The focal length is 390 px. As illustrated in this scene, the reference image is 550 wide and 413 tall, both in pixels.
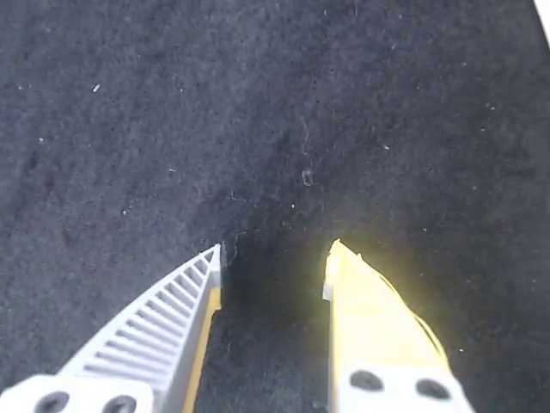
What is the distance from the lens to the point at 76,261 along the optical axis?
0.148 metres

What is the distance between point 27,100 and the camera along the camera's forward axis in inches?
6.02

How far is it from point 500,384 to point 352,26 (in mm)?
136

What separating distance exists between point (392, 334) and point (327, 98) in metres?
0.087

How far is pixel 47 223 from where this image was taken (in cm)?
15.0

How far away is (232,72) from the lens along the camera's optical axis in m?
0.146

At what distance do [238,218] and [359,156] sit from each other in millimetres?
50

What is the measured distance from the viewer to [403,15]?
140mm

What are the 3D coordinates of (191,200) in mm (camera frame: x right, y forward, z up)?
(-31, 145, 2)

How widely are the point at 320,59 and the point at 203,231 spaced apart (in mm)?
76

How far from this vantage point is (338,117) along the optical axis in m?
0.141

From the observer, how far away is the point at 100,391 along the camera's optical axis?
70mm

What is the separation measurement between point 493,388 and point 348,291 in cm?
7.4

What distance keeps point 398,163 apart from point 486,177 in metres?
0.030

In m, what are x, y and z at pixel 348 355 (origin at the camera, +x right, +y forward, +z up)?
(0.016, 0.083, -0.032)

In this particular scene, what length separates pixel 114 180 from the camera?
14.8cm

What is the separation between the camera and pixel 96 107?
15.0 centimetres

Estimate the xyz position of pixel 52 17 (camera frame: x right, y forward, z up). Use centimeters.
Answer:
(-8.8, 15.3, 7.5)
